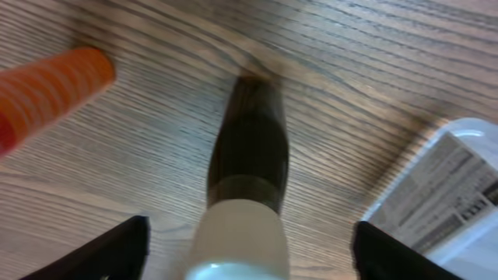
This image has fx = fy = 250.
**Question:** If you scatter-plot the objects' pixel coordinates on matplotlib's default y-up axes without inverting them, which of the orange tube near (50,89) or the white cap near (240,236) is plotted higher?
**Answer:** The white cap.

**Question:** A gripper heading camera-right to come level with the orange tube near (50,89) halts here. Which error is this, stopped short or overshot?
**Answer:** Overshot.

**Question:** Placing a thin print of this photo face down on a lightbox and looking down through the paper, which side would the orange tube near (50,89) appear on: left or right?
**Answer:** Right.

**Question:** With y measured upward from the image's bottom edge, which of the orange tube near (50,89) or the white cap near (240,236) comes first when sorting by y ascending?
**Answer:** The white cap.

